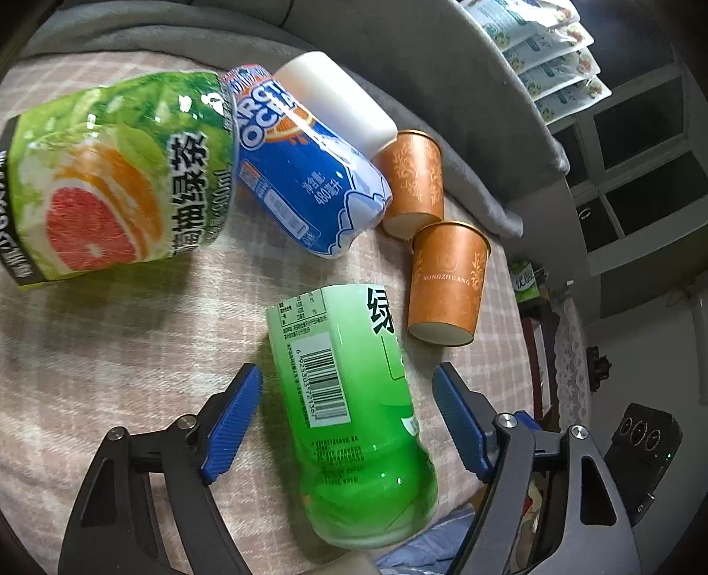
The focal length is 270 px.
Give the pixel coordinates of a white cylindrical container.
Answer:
(339, 100)

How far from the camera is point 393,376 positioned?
10.8 cm

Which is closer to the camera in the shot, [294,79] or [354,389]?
[354,389]

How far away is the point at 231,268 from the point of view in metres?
0.142

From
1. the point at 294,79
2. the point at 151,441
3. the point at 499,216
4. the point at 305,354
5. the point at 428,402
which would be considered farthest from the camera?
the point at 499,216

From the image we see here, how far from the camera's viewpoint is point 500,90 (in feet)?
0.757

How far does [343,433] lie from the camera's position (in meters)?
0.094

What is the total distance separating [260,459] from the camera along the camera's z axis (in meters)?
0.115

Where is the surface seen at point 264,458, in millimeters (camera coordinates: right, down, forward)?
(-43, 84, 117)

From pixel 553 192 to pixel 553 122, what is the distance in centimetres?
15.6

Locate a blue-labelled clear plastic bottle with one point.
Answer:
(310, 177)

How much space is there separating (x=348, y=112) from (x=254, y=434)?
20.2 cm

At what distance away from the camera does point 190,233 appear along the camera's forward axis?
0.282 feet

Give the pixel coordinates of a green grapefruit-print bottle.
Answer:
(120, 186)

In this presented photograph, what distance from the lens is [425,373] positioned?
0.211m

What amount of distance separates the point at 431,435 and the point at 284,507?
0.427 ft

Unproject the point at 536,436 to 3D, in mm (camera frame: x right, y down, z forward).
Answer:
(63, 48, 66)

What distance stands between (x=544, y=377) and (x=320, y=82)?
3.086 ft

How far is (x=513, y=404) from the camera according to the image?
30.9 centimetres

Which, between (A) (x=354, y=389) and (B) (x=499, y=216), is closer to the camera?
(A) (x=354, y=389)

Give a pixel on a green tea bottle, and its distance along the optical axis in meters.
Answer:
(350, 412), 0.095 meters
